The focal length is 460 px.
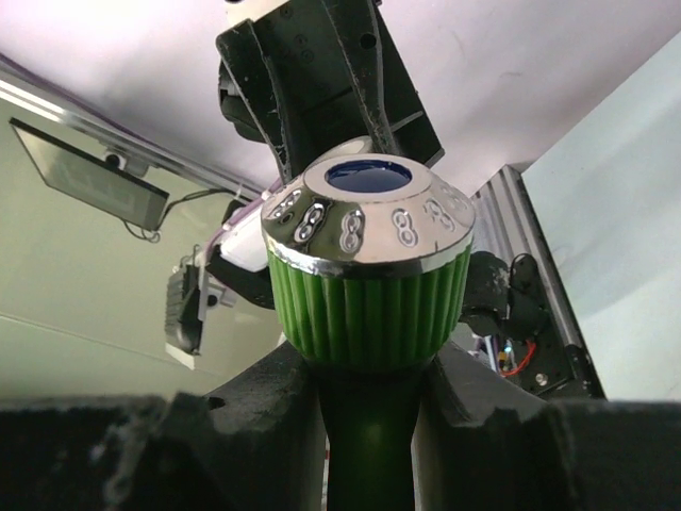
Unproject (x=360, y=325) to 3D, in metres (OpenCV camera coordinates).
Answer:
(0.003, 0.011, 0.072)

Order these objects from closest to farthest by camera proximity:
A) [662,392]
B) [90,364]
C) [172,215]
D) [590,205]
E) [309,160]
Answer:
[309,160], [662,392], [590,205], [172,215], [90,364]

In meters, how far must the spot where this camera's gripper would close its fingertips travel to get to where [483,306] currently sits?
0.40

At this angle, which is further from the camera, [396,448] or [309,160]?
[309,160]

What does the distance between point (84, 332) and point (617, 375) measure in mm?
1582

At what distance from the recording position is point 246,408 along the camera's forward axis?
71 millimetres

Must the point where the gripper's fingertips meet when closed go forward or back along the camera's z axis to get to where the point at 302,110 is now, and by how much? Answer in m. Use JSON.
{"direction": "forward", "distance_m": 0.088}

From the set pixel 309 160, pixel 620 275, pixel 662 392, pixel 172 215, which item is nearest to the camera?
pixel 309 160

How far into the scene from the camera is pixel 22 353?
1639 millimetres

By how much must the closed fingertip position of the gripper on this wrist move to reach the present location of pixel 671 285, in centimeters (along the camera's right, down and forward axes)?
(33.9, 1.4, 30.5)

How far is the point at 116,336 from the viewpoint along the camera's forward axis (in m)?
1.57

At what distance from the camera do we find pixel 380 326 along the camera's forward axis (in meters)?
0.07

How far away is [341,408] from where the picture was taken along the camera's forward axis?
0.09m

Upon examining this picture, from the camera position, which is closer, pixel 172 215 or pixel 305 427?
pixel 305 427

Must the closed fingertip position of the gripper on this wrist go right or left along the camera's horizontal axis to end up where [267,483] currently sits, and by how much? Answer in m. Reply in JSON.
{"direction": "left", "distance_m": 0.019}

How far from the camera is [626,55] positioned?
0.64 m

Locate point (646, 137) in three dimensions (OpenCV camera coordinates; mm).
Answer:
(389, -150, 551)

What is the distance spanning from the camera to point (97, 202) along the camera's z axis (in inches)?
33.67

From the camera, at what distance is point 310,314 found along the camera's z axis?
0.07 meters

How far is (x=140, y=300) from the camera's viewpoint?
1.44m

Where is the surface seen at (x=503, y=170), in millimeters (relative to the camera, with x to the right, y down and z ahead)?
(288, -149, 788)

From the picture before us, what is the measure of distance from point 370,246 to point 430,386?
35mm

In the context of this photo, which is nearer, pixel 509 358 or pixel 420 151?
pixel 420 151

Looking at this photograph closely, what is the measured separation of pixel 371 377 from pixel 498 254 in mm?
673

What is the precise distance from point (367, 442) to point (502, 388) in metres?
0.03

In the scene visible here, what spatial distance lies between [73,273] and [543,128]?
1296 mm

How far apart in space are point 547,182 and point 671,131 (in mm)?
184
